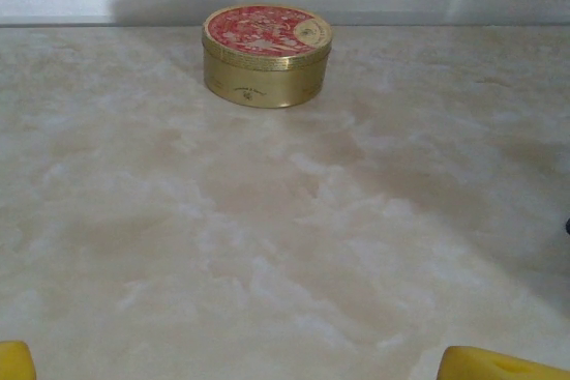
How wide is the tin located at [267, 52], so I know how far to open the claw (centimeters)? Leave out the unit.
9.0
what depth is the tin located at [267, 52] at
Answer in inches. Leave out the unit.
11.0
